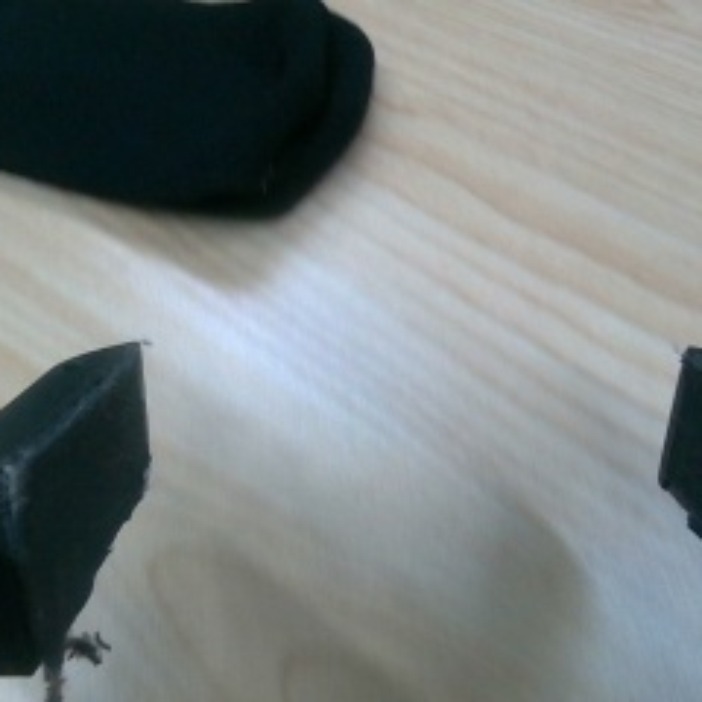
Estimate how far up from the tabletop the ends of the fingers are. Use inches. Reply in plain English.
I'd estimate 0.7 in.
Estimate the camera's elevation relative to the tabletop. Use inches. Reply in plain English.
The camera is at 4.7 in.
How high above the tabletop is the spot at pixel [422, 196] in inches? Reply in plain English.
It's 0.0 in up.
